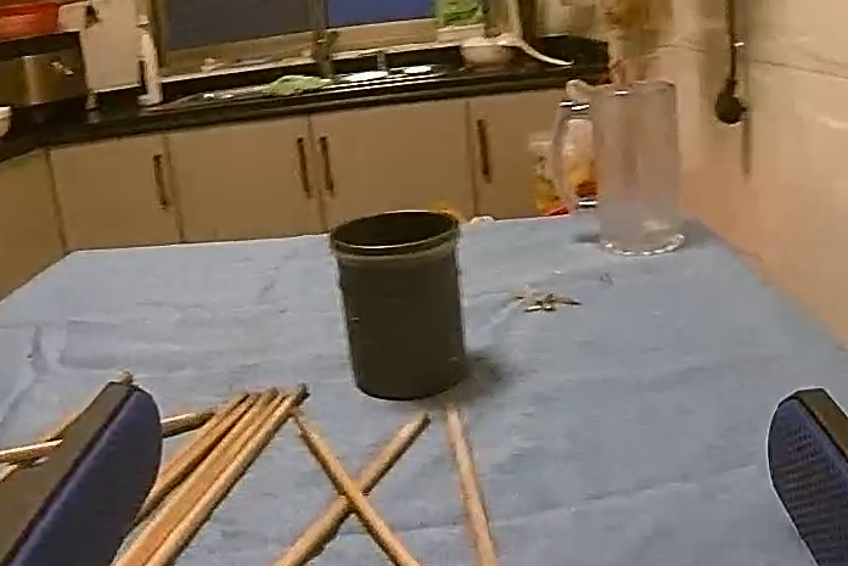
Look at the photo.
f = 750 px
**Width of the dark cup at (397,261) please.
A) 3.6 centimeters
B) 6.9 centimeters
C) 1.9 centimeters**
B

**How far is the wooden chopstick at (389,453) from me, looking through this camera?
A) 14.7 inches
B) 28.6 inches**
A

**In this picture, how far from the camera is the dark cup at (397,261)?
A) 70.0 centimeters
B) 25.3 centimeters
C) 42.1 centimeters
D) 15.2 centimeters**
C

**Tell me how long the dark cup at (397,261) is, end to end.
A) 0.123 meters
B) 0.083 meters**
A

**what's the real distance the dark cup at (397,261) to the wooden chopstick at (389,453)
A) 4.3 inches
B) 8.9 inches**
A

